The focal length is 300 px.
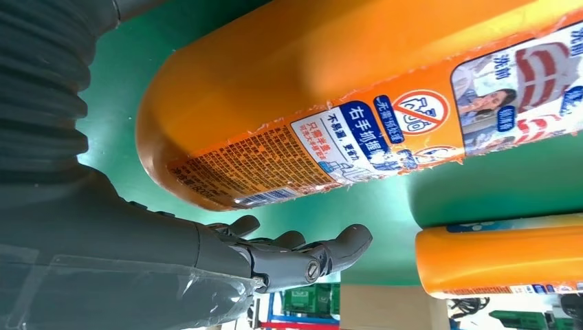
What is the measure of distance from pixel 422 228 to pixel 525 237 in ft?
0.346

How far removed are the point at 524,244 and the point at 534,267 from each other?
0.021m

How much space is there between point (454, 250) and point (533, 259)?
2.56 inches

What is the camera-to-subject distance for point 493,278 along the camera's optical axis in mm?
292

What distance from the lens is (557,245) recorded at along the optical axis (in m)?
0.266

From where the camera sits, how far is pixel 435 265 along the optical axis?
1.056 feet

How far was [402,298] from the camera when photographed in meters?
0.712

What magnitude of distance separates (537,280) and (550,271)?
0.015m

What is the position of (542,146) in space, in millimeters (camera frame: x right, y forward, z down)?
(181, 211, -16)

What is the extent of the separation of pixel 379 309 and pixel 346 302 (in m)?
0.087

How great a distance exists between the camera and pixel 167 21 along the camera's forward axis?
0.497ft

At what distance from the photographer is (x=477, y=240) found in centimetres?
30.5

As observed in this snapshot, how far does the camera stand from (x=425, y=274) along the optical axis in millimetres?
330

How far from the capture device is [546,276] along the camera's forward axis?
269 millimetres

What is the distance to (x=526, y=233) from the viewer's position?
11.14 inches

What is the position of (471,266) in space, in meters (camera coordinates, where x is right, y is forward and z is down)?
(0.186, 0.301, 0.101)

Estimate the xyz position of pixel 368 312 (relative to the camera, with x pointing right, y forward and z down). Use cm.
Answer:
(19.7, 74.2, 36.4)

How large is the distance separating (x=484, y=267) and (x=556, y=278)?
2.15 inches
